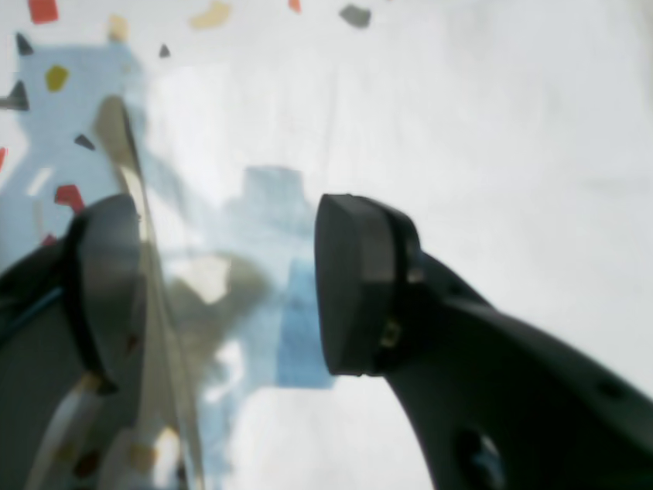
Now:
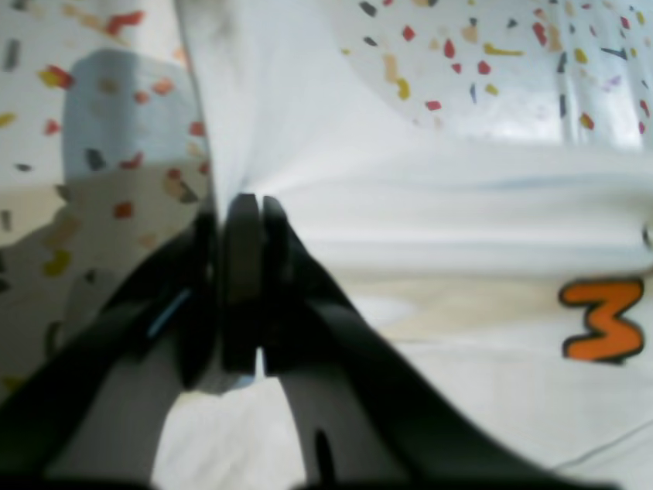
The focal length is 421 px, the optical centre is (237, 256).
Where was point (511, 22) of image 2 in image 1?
out of view
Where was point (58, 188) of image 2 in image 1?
out of view
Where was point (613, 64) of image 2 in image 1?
out of view
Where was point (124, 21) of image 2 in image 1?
out of view
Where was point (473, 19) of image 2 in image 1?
out of view
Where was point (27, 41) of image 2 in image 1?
out of view
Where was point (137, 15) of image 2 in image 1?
out of view
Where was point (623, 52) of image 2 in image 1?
out of view
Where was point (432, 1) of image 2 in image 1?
out of view
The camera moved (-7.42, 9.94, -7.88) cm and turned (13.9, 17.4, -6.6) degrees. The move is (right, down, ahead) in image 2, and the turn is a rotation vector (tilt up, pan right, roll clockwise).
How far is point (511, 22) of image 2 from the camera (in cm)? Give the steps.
Match in image 1: out of view, so can't triangulate
Depth: about 26.1 cm
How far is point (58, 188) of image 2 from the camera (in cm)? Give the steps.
Match in image 1: out of view, so can't triangulate
Depth: about 17.8 cm
